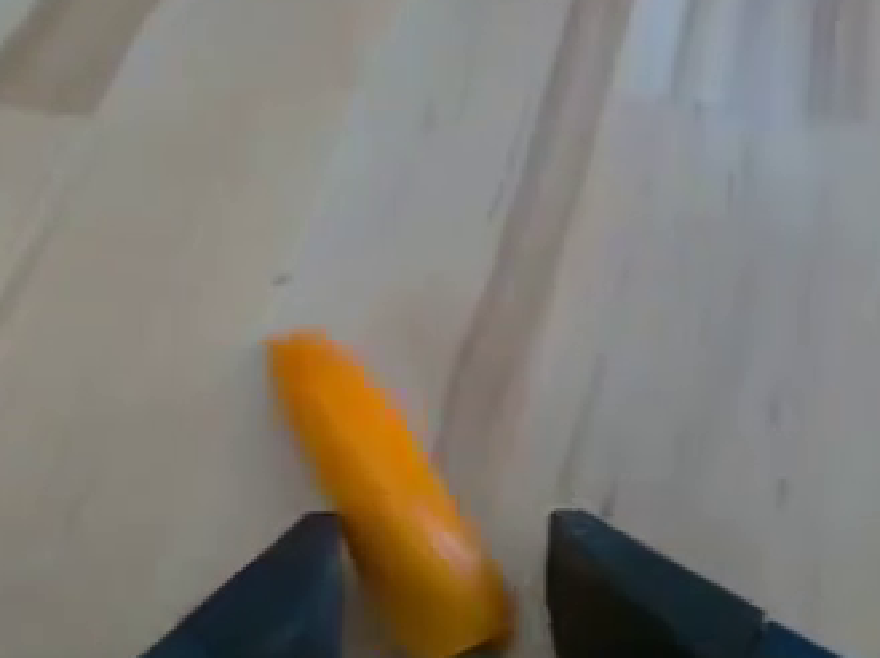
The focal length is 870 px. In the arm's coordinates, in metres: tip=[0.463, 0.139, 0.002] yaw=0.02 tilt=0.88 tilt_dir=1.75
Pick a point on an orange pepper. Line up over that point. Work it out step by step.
Orange pepper: pixel (431, 581)
Going straight down, the gripper lands at: (464, 549)
Error right in the image ≈ -0.004 m
Error up in the image ≈ -0.004 m
Image right, in the arm's axes = (cos(yaw), sin(yaw)) = (cos(0.02), sin(0.02)) = (1.000, 0.020)
Image up, in the arm's axes = (-sin(yaw), cos(yaw)) = (-0.020, 1.000)
Move = error right × image right + error up × image up = -0.004 × (1.000, 0.020) + (-0.004) × (-0.020, 1.000) = (-0.004, -0.004) m
Goal = tip + move = (0.463, 0.139) + (-0.004, -0.004) = (0.459, 0.135) m
Distance to move = √((-0.004)² + (-0.004)²) = 0.006 m
Already lined up (within 0.02 m)? 0.006 < 0.02, so yes
